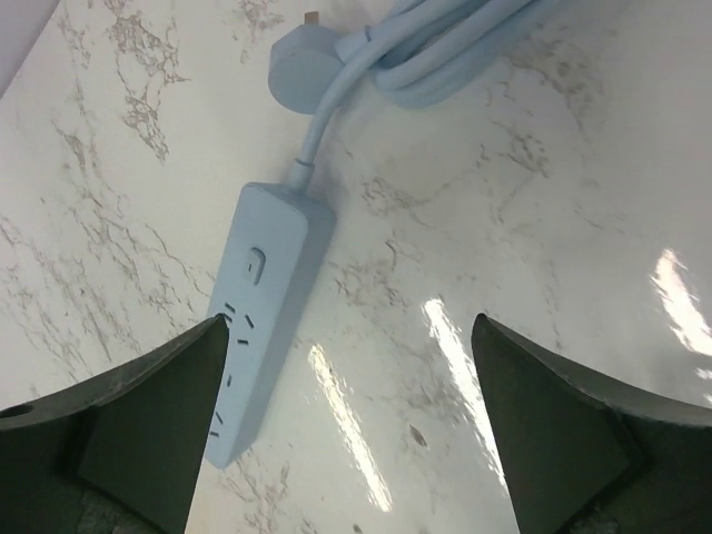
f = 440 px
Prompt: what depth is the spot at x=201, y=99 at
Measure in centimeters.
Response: It's about 25 centimeters away.

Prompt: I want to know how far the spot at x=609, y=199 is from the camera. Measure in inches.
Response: I'd say 6 inches.

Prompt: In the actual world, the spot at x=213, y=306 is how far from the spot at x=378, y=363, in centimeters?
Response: About 10 centimeters.

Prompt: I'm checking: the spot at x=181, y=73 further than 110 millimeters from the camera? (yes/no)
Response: Yes

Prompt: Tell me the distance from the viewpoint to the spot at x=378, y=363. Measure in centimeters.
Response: Around 22 centimeters.

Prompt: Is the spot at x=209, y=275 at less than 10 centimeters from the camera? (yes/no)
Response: No

